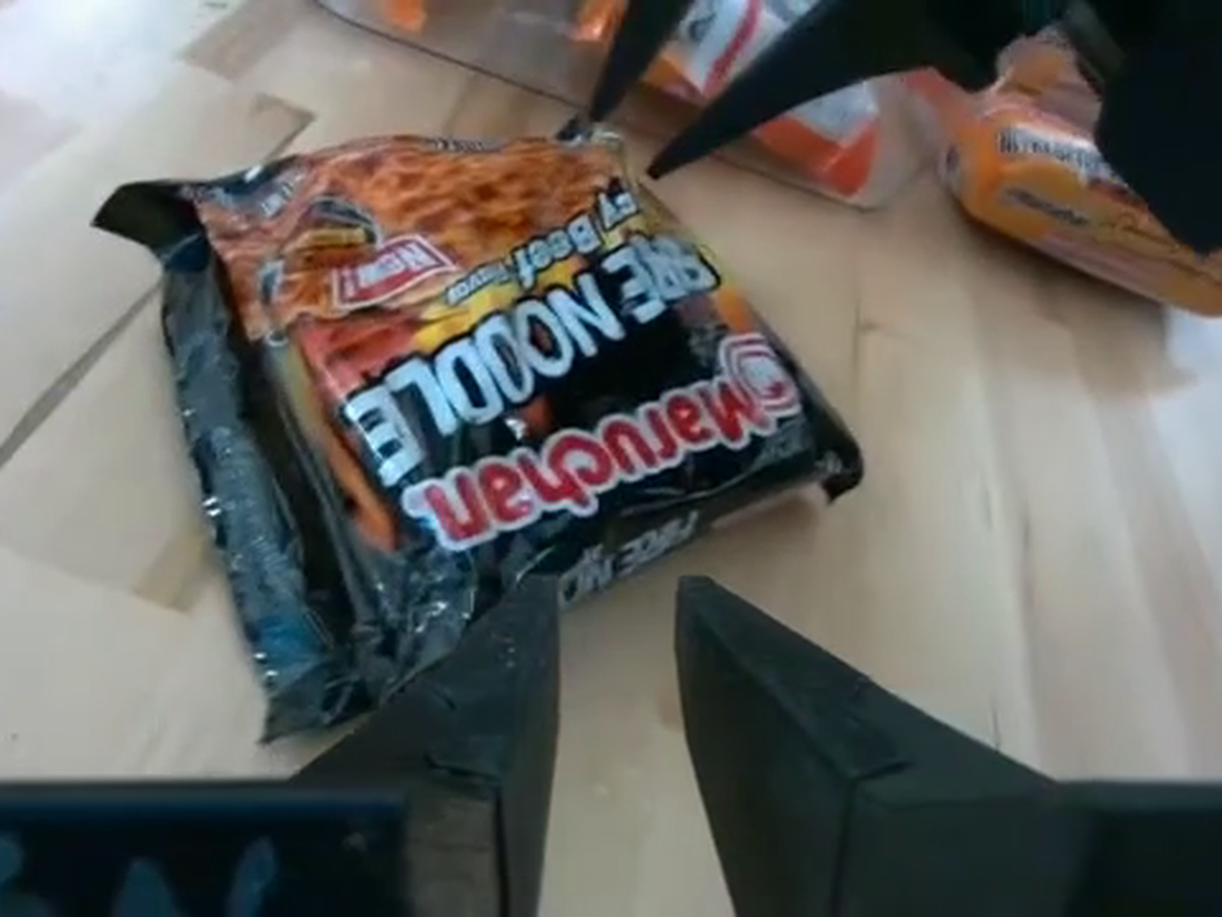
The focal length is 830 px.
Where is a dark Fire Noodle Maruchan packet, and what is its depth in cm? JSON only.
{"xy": [495, 393], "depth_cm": 15.9}
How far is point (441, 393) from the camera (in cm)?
15.6
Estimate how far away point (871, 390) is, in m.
0.240
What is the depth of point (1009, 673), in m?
0.192
